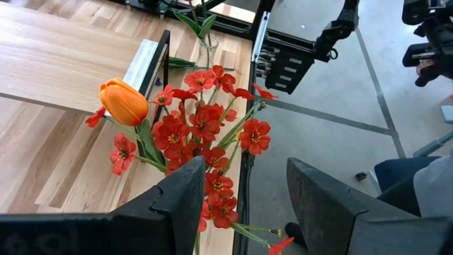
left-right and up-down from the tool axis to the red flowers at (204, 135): 3.5cm to the left / 3.4cm down
